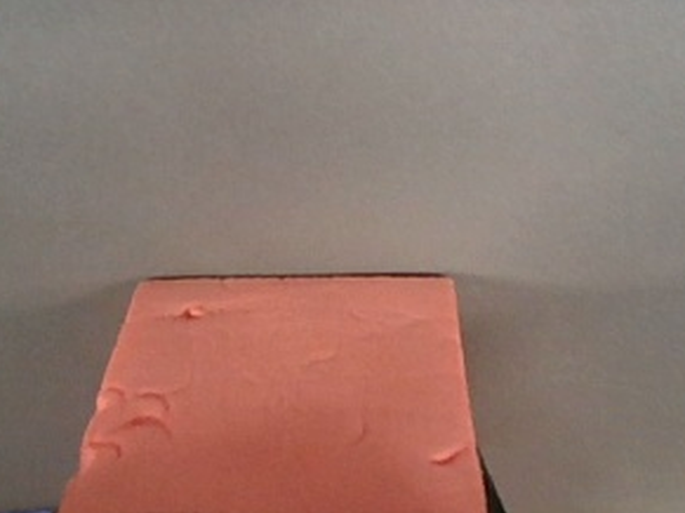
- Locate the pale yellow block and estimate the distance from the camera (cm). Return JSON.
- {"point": null, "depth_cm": null}
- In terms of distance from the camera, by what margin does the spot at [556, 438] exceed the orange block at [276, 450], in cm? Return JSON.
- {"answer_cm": 6.5}
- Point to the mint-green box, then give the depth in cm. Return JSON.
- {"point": null, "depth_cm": null}
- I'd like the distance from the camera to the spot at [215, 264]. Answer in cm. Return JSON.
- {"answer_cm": 17.2}
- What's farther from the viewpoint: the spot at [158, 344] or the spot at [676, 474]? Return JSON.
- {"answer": "spot at [676, 474]"}
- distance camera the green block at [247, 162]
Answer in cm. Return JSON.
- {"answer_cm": null}
